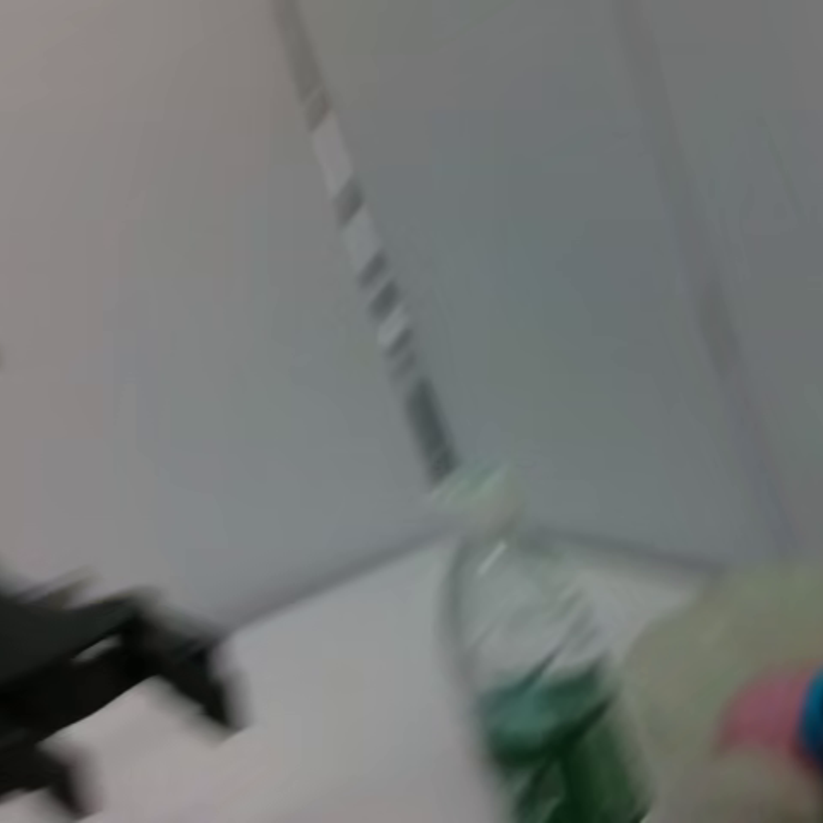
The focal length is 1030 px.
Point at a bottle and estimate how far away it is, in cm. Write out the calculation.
Pixel: (528, 655)
Opposite edges: (462, 681), (599, 632)
Apparent span = √((599 − 462)² + (681 − 632)²) = 145 px
True span ≈ 5.7 cm
Depth = focal length × true span / apparent span = 1030 × 5.7 / 145 = 40.5 cm
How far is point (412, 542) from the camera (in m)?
0.98
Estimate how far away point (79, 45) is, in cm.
83.2
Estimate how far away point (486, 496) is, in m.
0.39
